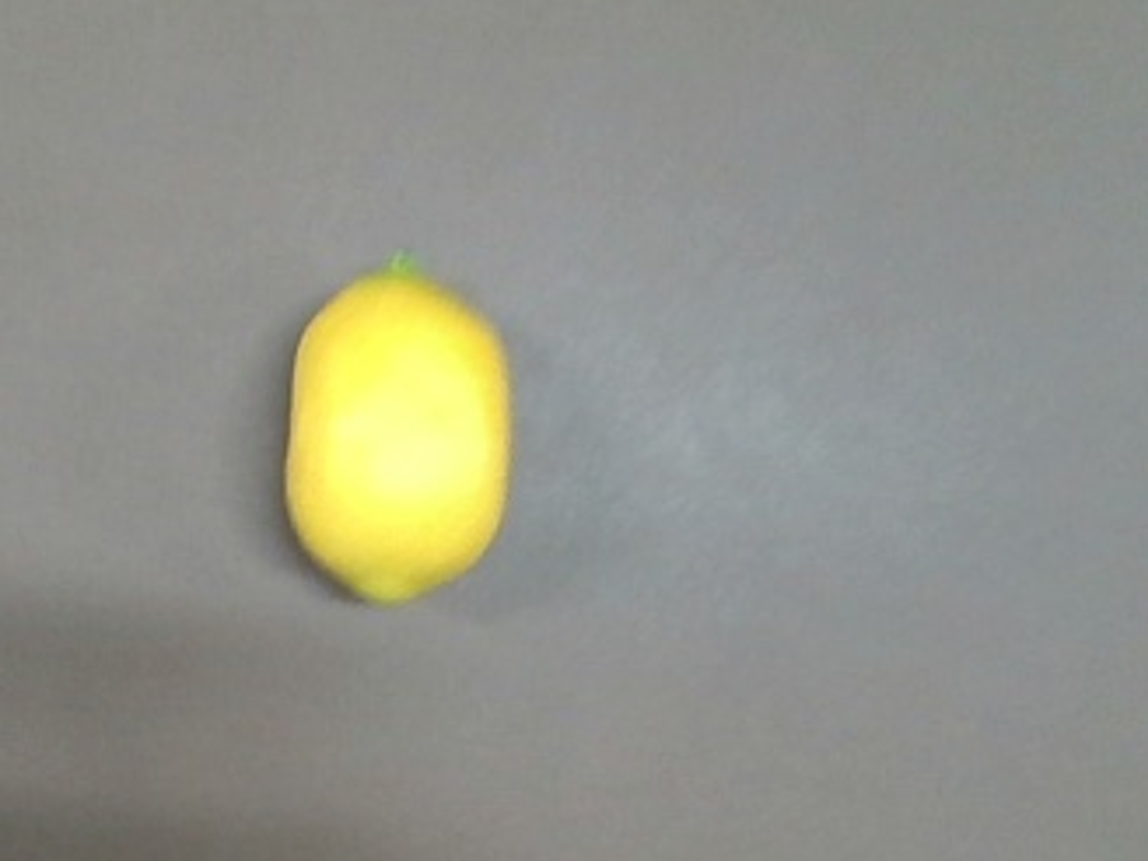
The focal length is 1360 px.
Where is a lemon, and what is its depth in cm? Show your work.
Pixel: (397, 453)
Edges: (386, 599), (413, 268)
Apparent size = √((413 − 386)² + (599 − 268)²) = 332 px
Real size ≈ 8.5 cm
Depth = focal length × real size / apparent size = 1360 × 8.5 / 332 = 34.8 cm
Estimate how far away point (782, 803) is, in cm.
40.3
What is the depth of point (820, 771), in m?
0.403
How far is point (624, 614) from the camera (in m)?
0.398
